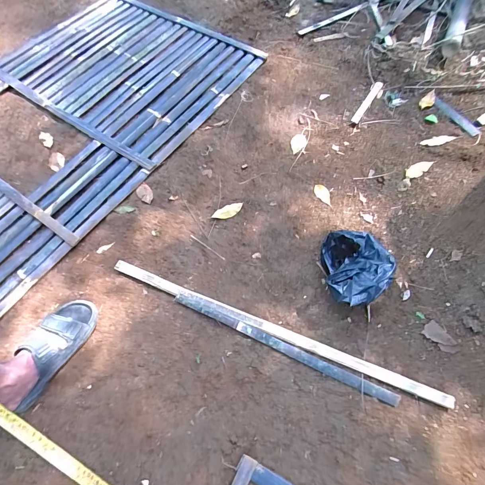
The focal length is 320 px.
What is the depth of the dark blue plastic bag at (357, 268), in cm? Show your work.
Opposite edges: (354, 230), (354, 306)
Actual size ≈ 19.7 cm
Size in pixels = 306 − 230 = 76 px
Depth = focal length × actual size / size in pixels = 320 × 19.7 / 76 = 82.9 cm
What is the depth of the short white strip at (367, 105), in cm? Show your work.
Opposite edges: (380, 81), (352, 123)
Actual size ≈ 18.3 cm
Size in pixels = √((380 − 352)² + (123 − 81)²) = 50 px
Depth = focal length × actual size / size in pixels = 320 × 18.3 / 50 = 117.1 cm
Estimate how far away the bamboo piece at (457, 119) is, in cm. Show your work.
Opposite edges: (435, 99), (478, 135)
Actual size ≈ 18.9 cm
Size in pixels = √((478 − 435)² + (135 − 99)²) = 56 px
Depth = focal length × actual size / size in pixels = 320 × 18.9 / 56 = 108.0 cm
